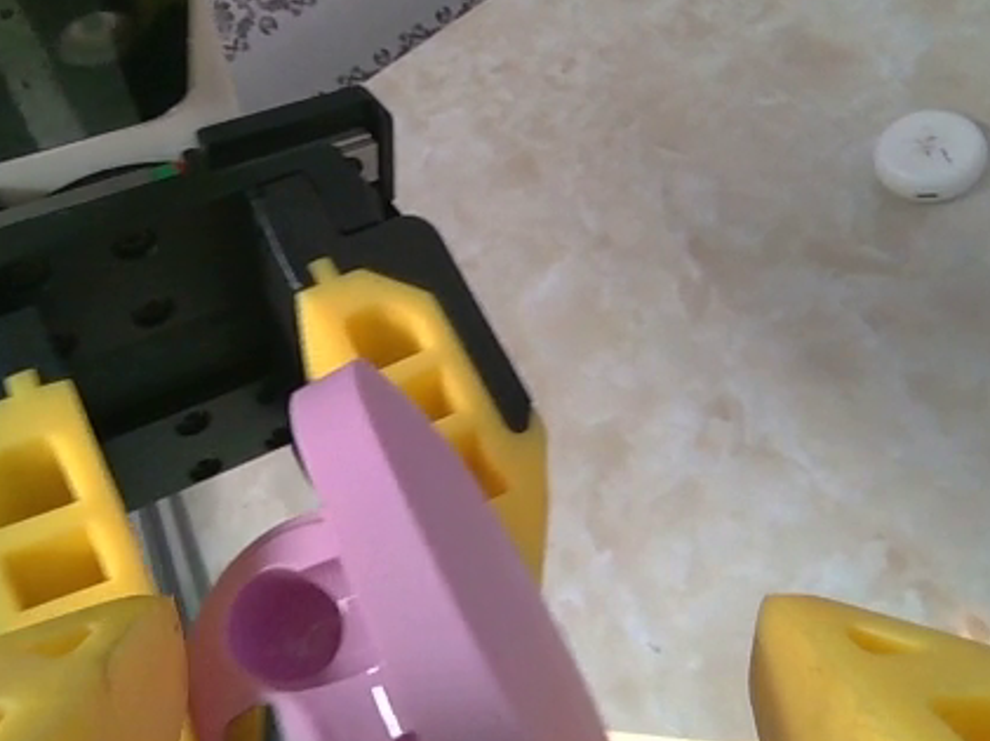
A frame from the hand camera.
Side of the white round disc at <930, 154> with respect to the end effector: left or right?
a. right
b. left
a
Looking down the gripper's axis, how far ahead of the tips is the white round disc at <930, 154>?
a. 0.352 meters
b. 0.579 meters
a
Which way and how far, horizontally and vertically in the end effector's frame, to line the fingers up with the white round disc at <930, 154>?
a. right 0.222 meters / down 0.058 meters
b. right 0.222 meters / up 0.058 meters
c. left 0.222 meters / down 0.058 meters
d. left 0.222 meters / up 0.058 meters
a
